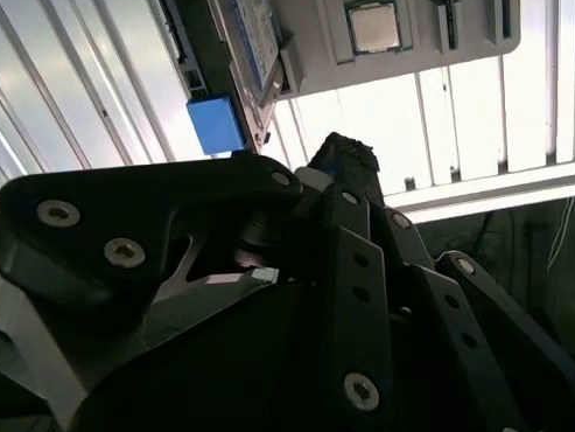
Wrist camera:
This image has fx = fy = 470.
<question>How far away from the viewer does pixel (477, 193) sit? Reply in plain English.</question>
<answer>Close to 402 mm.</answer>
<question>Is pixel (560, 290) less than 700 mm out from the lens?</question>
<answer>no</answer>
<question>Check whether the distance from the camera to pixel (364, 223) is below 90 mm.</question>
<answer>no</answer>
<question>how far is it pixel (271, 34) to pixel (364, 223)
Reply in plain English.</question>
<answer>It's about 217 mm.</answer>
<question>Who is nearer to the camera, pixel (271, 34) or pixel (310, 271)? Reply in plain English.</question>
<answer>It's pixel (310, 271).</answer>
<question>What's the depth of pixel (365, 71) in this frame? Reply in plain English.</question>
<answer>About 340 mm from the camera.</answer>
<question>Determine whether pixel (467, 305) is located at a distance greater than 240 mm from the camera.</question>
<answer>no</answer>
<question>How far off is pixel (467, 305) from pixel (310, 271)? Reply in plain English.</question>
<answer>Roughly 34 mm.</answer>
